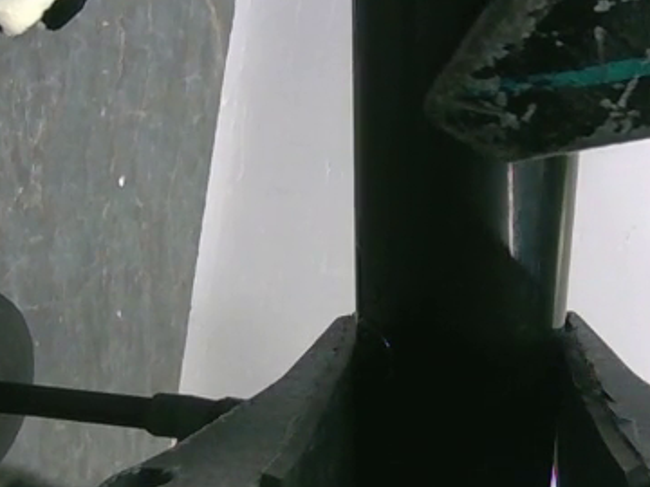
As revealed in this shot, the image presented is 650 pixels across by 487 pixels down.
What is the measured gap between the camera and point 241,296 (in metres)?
0.75

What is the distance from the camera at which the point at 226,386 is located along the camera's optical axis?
2.435 feet

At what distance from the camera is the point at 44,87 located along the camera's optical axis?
502 millimetres

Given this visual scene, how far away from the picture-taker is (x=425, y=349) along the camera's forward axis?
10.9cm

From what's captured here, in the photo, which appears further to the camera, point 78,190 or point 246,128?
point 246,128

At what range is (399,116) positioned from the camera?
100 mm

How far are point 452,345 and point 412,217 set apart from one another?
1.9cm

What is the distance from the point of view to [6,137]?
1.555 feet

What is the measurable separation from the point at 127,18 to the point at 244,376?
328mm

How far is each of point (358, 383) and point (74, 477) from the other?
0.50 meters

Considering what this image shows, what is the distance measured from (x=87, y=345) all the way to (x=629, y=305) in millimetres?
444

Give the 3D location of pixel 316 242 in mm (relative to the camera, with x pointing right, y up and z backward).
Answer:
(-5, 1, -746)

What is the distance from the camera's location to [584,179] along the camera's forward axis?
27.17 inches

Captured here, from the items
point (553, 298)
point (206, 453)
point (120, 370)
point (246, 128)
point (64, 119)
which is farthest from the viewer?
point (246, 128)

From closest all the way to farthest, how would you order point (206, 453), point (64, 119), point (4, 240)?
point (206, 453) → point (4, 240) → point (64, 119)

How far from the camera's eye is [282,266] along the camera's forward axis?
0.75 meters

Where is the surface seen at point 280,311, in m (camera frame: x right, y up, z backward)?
(-0.038, -0.063, -0.743)

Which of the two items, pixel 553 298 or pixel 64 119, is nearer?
pixel 553 298

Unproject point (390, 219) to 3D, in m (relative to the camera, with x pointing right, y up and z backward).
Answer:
(0.009, 0.003, -0.105)

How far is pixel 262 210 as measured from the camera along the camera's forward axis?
2.494ft

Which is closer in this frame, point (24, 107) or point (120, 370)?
point (24, 107)

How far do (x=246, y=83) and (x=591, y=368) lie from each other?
2.313 feet
